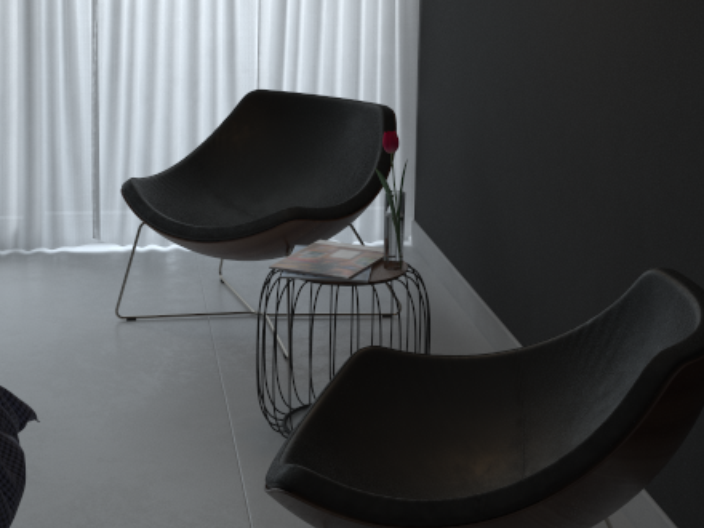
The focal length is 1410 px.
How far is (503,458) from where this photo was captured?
9.25 feet

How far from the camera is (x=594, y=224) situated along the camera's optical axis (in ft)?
11.4

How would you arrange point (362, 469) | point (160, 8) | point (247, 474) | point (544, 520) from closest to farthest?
point (544, 520)
point (362, 469)
point (247, 474)
point (160, 8)

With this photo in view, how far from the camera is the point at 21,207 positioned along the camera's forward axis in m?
5.37

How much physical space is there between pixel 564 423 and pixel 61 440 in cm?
144

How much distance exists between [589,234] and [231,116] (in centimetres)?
176

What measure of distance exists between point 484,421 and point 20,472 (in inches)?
37.4

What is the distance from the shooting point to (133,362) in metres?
4.25

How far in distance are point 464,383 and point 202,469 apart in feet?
2.81

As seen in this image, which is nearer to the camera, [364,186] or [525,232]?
[525,232]

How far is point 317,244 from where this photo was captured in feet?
12.6

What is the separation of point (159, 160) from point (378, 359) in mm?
2630

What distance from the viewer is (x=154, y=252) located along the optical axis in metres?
5.45

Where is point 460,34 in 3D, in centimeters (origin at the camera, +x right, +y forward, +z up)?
(37, 478, 78)

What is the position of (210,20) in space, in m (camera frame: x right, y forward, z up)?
(-0.53, 5.28, 0.92)

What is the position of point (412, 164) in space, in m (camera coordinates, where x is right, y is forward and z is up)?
(0.24, 5.56, 0.39)

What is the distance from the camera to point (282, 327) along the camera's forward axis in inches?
181

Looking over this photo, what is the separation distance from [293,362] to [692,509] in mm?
1598

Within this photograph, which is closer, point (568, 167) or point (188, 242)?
point (568, 167)

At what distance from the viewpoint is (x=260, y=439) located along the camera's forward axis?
3712mm

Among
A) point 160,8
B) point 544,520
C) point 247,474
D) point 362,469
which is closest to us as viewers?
point 544,520

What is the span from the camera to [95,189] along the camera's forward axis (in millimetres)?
5383
